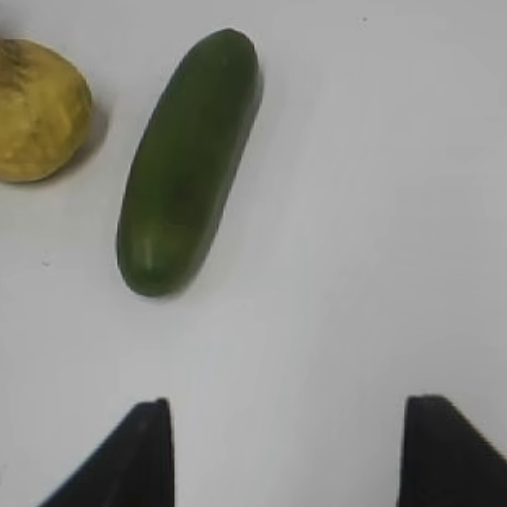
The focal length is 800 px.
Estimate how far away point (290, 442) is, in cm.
35.2
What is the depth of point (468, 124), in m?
0.46
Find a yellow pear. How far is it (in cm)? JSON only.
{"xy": [20, 111], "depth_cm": 39.2}
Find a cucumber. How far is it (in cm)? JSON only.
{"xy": [189, 149], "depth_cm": 39.9}
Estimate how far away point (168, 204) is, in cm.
37.8
